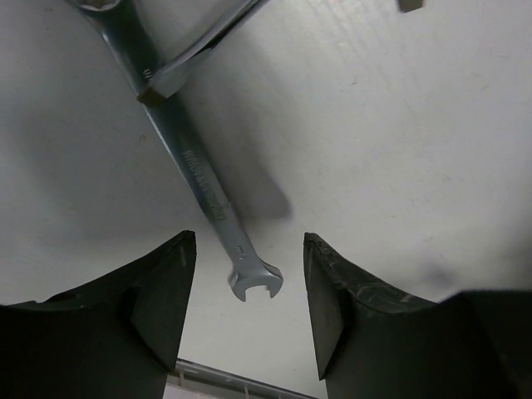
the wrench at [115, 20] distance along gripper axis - 0.7 inches.
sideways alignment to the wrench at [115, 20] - Left 1.4 inches.
